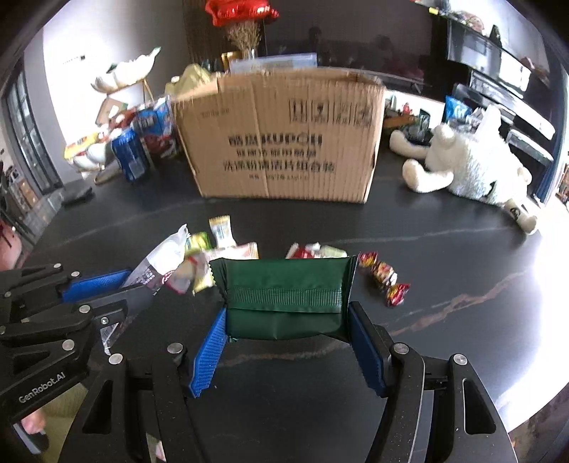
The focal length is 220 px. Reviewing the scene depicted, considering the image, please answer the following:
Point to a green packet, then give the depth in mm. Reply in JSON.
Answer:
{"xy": [284, 299], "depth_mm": 110}

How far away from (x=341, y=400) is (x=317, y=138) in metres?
0.244

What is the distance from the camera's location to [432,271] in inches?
7.97

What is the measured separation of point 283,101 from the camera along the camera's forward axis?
17.9cm

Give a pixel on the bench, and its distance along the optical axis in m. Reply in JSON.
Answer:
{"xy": [426, 232], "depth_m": 0.238}

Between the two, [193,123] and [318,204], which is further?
[318,204]

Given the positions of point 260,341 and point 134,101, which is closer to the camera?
point 260,341

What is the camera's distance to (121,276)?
118mm

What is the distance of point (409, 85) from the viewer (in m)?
1.112

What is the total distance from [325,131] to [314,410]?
253 millimetres

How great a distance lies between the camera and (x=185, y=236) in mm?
131

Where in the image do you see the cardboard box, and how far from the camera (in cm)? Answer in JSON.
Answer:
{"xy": [280, 142], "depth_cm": 21.7}

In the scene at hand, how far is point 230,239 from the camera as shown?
0.236 metres

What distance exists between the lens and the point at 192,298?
0.662ft

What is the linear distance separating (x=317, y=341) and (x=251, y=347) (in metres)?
0.056

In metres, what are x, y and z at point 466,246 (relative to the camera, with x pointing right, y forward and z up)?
(0.237, 0.219, -0.002)

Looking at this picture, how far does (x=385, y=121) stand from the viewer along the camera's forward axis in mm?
377

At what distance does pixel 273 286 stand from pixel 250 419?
0.118m

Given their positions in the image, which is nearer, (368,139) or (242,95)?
(242,95)

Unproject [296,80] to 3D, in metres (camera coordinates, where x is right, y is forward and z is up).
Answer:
(0.013, 0.265, 0.251)
